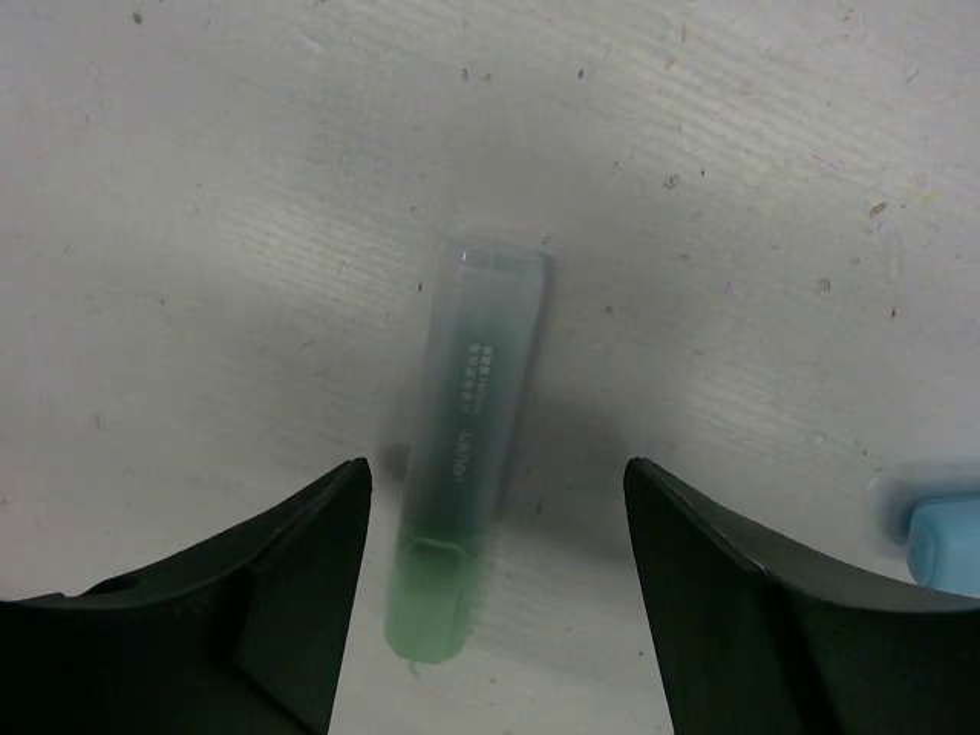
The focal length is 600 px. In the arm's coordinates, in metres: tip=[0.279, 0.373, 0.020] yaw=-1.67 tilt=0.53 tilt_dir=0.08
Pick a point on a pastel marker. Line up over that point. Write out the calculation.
Pastel marker: at (478, 368)
Going straight down, the gripper lands at: (496, 449)
Offset right in the image ≈ -0.003 m
Offset up in the image ≈ 0.023 m
Image right, in the arm's axes = (cos(yaw), sin(yaw)) = (cos(-1.67), sin(-1.67)) = (-0.099, -0.995)
Image up, in the arm's axes = (-sin(yaw), cos(yaw)) = (0.995, -0.099)
Move = offset right × image right + offset up × image up = -0.003 × (-0.099, -0.995) + 0.023 × (0.995, -0.099) = (0.023, 0.001) m
Target = tip + move = (0.279, 0.373) + (0.023, 0.001) = (0.302, 0.374) m
Distance to move = √(0.023² + 0.001²) = 0.023 m
Lined up before the move (within 0.02 m)? 0.023 ≥ 0.02, so no
